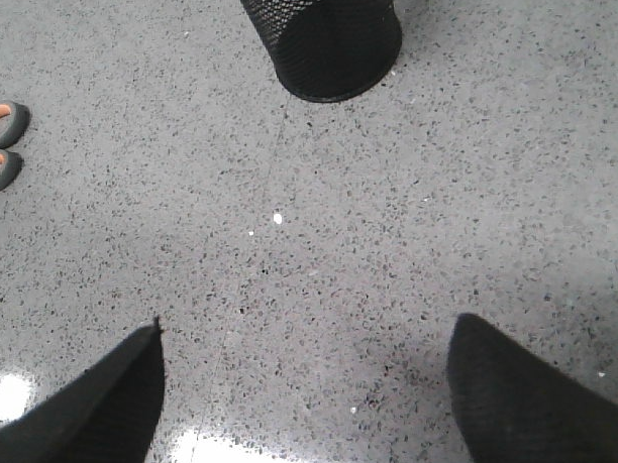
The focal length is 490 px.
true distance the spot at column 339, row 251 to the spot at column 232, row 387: 9 centimetres.
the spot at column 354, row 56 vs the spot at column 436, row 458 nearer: The spot at column 436, row 458.
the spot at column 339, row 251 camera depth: 27 centimetres.
